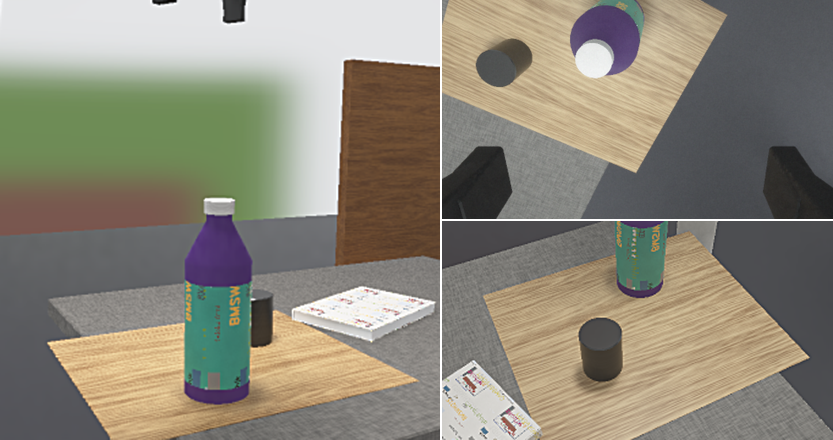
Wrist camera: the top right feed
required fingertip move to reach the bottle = Left: 0.039 meters; up: 0.003 meters; forward: 0.199 meters.
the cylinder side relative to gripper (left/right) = Left.
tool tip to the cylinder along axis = 0.304 meters.
